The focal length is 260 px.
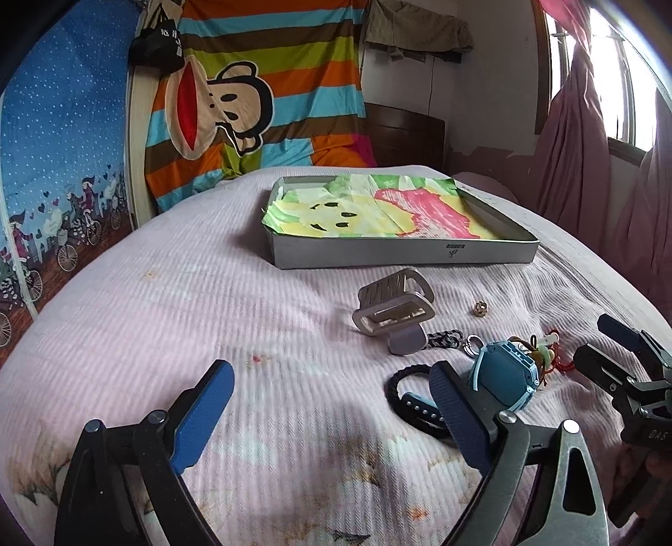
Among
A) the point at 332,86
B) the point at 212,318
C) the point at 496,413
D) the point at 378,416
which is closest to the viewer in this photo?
the point at 496,413

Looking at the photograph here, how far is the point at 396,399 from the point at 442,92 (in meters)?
2.090

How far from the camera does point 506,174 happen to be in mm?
1039

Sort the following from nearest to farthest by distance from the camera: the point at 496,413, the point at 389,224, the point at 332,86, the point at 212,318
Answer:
1. the point at 496,413
2. the point at 212,318
3. the point at 389,224
4. the point at 332,86

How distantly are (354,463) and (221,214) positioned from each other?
11.47 inches

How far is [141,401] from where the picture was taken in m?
0.093

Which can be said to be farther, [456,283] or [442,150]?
[442,150]

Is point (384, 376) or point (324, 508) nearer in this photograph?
point (324, 508)

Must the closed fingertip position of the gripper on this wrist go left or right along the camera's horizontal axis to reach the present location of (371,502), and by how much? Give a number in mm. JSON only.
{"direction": "right", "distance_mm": 18}

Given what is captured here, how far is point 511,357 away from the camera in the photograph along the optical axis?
144 mm

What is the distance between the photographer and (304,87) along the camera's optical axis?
1.188 meters

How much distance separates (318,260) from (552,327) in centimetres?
25.8

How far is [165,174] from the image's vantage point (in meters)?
1.047

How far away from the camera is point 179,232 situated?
22.8 cm

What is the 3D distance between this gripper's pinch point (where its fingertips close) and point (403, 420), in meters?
0.058

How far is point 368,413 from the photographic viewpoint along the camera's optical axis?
0.123 metres

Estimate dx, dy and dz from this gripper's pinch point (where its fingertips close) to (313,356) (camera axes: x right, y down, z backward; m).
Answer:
(-0.011, 0.006, -0.032)

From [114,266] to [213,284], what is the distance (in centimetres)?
9.9

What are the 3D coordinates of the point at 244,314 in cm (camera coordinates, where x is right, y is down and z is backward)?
(-6.1, 1.5, -17.2)

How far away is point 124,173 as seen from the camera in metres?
0.832

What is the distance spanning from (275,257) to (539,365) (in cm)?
26.4

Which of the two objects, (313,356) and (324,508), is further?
(313,356)

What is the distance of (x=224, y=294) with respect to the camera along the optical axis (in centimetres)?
17.6

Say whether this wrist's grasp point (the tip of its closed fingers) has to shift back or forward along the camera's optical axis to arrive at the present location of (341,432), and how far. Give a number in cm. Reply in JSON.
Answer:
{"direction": "back", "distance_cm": 2.0}

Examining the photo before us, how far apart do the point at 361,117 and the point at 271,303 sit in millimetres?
1637

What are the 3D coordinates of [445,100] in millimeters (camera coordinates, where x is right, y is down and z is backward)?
(838, -1421, -1375)

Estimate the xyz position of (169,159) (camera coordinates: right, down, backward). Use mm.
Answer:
(-853, -696, -1024)
